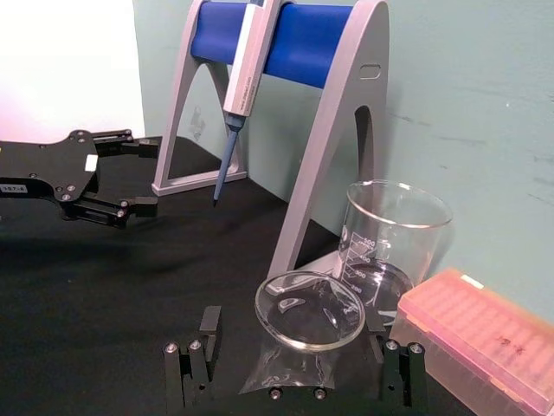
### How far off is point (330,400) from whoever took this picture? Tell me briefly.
Looks like 101 mm.

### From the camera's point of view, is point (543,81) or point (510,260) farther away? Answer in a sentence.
Point (510,260) is deeper.

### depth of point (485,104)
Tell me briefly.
Approximately 295 mm.

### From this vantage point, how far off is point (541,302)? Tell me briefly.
Roughly 295 mm from the viewpoint.

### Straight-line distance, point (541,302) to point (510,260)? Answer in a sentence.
It's about 42 mm.

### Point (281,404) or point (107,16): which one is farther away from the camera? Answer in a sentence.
I'd go with point (107,16).

